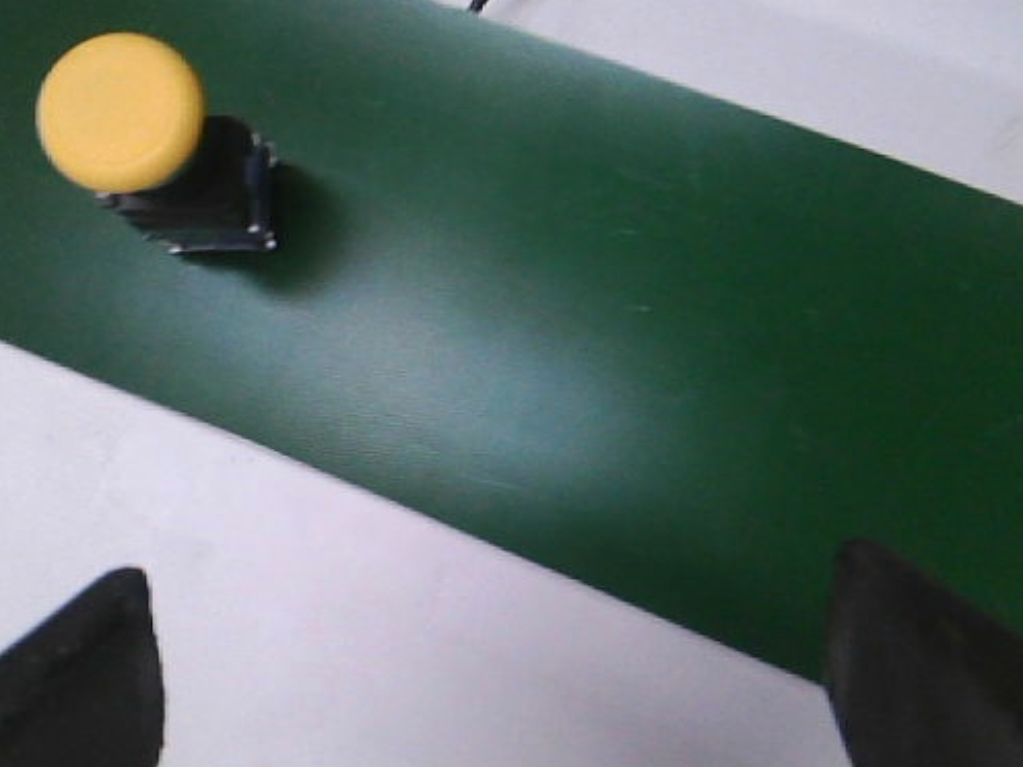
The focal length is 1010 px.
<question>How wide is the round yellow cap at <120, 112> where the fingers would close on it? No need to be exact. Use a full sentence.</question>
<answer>Side to side, the width of the round yellow cap at <120, 112> is about 4 centimetres.</answer>
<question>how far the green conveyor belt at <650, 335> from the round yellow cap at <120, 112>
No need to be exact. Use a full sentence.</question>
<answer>The straight-line distance between the green conveyor belt at <650, 335> and the round yellow cap at <120, 112> is 15 centimetres.</answer>
